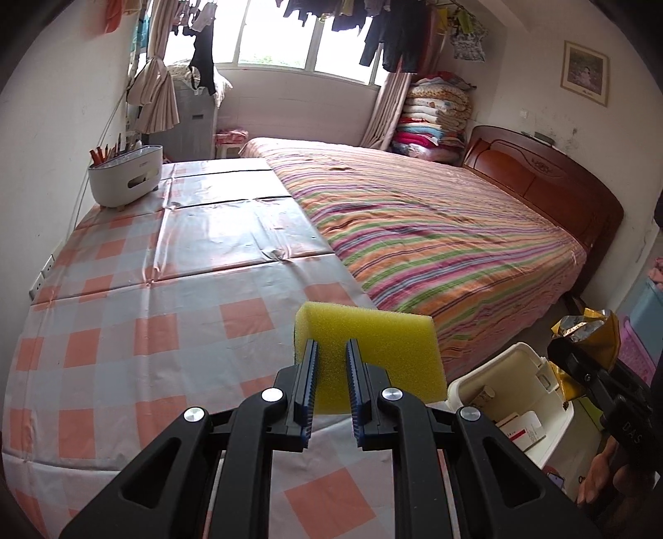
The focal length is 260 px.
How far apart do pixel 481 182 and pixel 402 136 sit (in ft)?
3.733

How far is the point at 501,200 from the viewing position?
1384mm

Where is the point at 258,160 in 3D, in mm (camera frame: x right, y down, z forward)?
(-267, -446, 835)

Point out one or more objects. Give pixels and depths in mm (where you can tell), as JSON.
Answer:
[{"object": "wrapper", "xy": [588, 336]}, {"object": "striped cover", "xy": [434, 232], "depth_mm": 547}, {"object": "yellow sponge", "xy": [373, 344], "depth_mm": 136}, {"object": "white utensil holder", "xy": [124, 178], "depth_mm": 395}, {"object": "orange-checked cloth", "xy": [144, 314], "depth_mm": 250}]

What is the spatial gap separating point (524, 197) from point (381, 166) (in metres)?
1.501

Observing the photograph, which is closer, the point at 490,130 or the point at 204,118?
the point at 204,118

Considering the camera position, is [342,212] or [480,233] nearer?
[342,212]

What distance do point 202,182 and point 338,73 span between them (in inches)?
99.46

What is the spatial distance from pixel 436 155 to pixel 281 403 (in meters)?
2.689

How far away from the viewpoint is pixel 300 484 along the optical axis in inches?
6.15

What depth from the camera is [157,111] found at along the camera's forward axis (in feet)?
3.336

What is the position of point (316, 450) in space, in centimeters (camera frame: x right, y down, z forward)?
(-1.2, 14.4, 18.3)

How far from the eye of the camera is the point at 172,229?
403mm

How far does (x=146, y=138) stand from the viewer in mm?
1278

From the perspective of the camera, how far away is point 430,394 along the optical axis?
0.138m

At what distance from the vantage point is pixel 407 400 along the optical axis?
0.074 meters

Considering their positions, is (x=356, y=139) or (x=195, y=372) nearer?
(x=195, y=372)

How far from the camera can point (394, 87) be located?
7.073 ft
